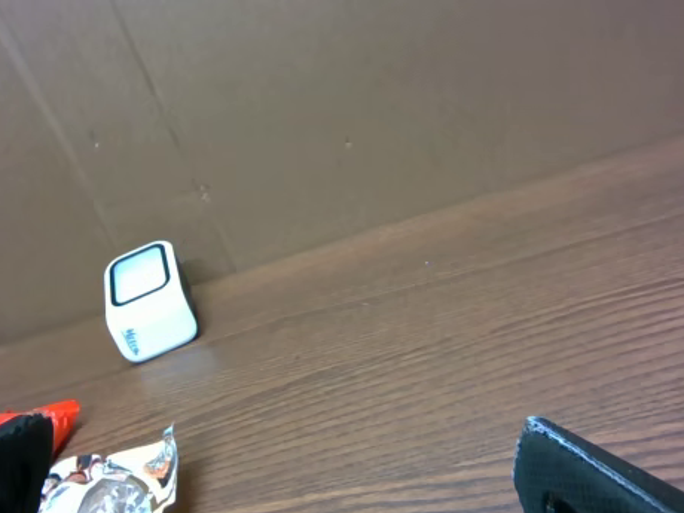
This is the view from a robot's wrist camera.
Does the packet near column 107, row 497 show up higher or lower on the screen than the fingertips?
Lower
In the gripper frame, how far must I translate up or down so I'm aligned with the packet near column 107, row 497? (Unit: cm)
Down by 20.3 cm
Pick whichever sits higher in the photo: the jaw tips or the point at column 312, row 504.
The jaw tips
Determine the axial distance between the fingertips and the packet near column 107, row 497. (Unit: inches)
About 6.1 in
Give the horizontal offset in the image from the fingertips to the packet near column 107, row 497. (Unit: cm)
Left by 11.6 cm
